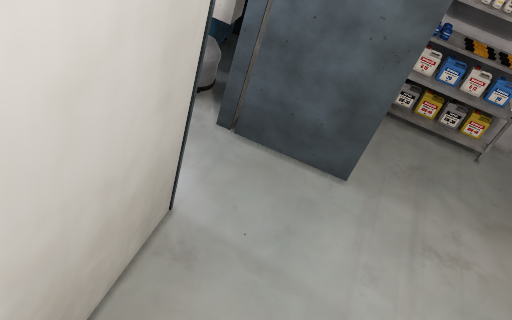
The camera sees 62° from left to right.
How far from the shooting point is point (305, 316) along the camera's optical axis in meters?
2.405

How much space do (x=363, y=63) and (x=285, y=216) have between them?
1123mm

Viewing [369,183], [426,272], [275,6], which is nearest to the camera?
[275,6]

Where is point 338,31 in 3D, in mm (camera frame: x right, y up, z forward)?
(510, 795, 2646)

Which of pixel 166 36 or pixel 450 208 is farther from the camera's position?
pixel 450 208

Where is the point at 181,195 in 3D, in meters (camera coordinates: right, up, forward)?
(-0.487, -0.232, 2.798)

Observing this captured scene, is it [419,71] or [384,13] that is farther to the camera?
[419,71]

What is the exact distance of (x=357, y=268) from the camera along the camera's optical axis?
2749 mm

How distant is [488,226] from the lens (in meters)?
3.405

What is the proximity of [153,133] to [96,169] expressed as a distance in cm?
41.3

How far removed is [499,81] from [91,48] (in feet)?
11.928

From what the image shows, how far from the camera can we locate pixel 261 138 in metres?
3.326

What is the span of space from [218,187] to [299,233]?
0.630m

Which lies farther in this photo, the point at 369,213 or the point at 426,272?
the point at 369,213

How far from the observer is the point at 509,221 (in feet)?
11.558

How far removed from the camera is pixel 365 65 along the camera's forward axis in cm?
272.1

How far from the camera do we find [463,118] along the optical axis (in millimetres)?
3984

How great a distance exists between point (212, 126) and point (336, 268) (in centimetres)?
145.0

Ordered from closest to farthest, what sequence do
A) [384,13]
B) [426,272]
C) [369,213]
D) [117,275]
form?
[117,275] < [384,13] < [426,272] < [369,213]

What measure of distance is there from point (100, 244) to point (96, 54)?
3.106 feet

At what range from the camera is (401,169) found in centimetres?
364.5

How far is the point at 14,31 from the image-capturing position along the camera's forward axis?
0.838 meters

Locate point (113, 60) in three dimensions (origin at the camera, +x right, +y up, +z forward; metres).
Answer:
(-0.414, 0.289, 1.245)
